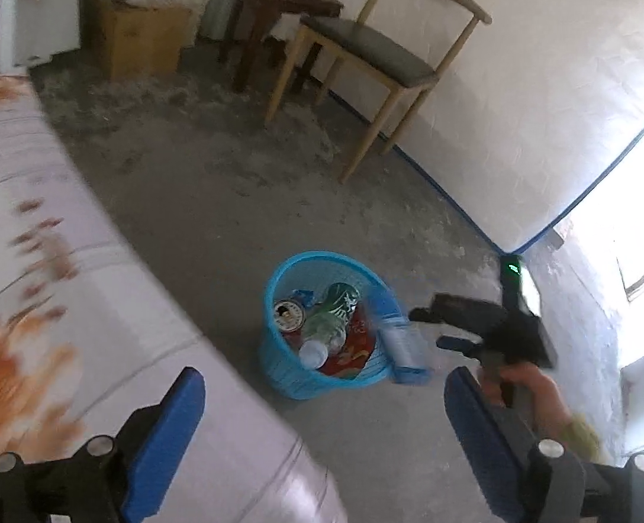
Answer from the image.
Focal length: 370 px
i need the depth for the surface at (519, 494)
Report lengths in inches. Round it. -> ~2in
The surface at (535, 247) — depth (inches)? Round it. -> ~62in
Where along the depth axis is the surface at (467, 227), counting from the camera (inches)? Round it. -> ~54in
Depth-wise, the surface at (433, 32) or the surface at (511, 381): which comes first? -> The surface at (511, 381)
Find the distance between the surface at (555, 10) and the camera. Report lengths in inches. Round it. -> ~33in
How far is the surface at (258, 206) from where the picture was taken (inches)? Round it. -> ~38in
